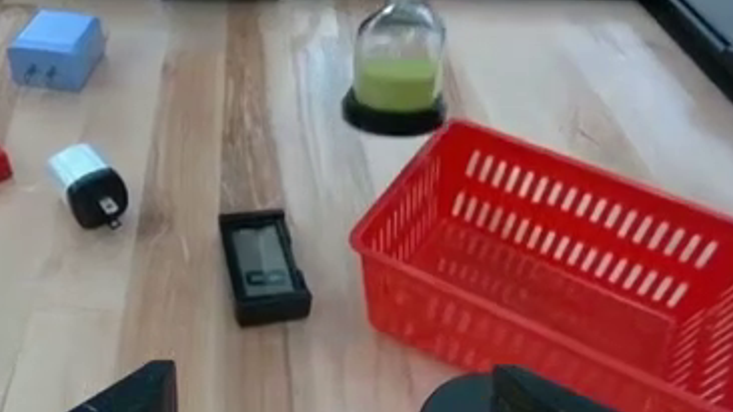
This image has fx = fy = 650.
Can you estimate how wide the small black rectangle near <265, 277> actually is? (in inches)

1.2 in

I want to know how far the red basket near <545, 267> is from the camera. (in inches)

13.2 in

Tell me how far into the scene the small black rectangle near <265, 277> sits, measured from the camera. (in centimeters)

31.0 cm

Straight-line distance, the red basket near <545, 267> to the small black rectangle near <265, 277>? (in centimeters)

14.7 cm

